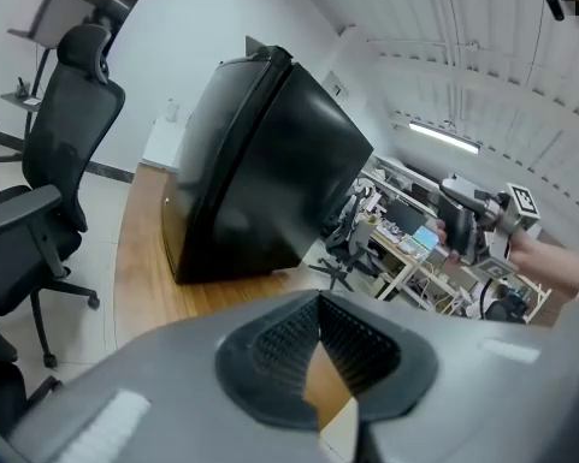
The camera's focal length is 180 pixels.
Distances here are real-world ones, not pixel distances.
distance from pixel <355, 277> to pixel <246, 150>: 2.67 m
distance from pixel <348, 263> to pixel <408, 255>: 0.86 m
distance from pixel <420, 96> to pixel <322, 304>: 3.49 m
pixel <348, 263> depth value: 1.75 m
pixel <355, 277> or pixel <246, 150> farther away: Pixel <355, 277>
depth of pixel <420, 96>: 1.95 m
pixel <322, 304> observed depth: 0.11 m
distance camera to pixel <354, 218>: 1.73 m
